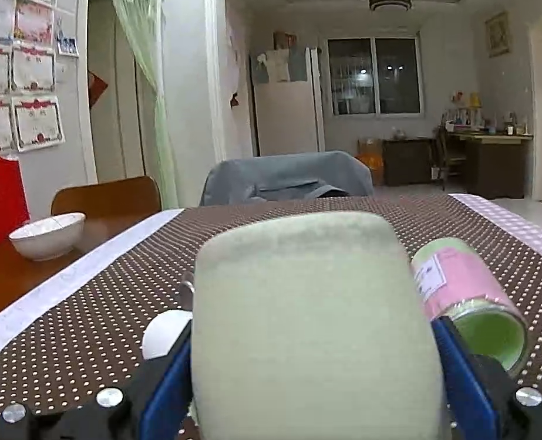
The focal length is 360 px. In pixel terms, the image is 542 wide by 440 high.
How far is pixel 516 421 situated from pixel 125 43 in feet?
9.24

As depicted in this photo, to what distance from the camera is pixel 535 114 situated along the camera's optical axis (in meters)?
2.89

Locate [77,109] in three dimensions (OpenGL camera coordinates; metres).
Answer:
(-0.938, 0.524, -1.485)

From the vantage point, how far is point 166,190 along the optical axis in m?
2.52

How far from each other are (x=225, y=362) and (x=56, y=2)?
183.5 cm

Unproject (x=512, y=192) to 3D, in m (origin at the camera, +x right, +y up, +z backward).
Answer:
(2.607, 0.323, -3.268)

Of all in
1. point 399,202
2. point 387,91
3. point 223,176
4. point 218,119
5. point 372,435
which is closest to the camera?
point 372,435

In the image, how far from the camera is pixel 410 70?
4.54 m

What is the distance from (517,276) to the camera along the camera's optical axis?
0.32m

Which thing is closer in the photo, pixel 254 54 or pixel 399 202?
pixel 399 202

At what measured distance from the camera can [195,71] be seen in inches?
94.00

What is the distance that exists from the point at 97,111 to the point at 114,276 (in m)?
2.31

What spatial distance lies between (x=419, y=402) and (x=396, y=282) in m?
0.03

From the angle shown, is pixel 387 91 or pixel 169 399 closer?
pixel 169 399

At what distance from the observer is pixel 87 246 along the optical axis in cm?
66.0

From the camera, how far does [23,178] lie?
114.7 cm

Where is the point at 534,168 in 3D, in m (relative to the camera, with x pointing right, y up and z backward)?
(2.750, 0.585, -3.038)

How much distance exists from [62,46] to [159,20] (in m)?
1.17

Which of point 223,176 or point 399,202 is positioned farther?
point 223,176

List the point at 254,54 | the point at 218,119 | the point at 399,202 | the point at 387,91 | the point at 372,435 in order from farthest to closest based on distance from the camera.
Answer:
the point at 387,91
the point at 254,54
the point at 218,119
the point at 399,202
the point at 372,435

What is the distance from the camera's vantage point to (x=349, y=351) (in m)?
0.08

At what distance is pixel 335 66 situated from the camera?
472.5 cm

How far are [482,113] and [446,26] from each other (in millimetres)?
1411
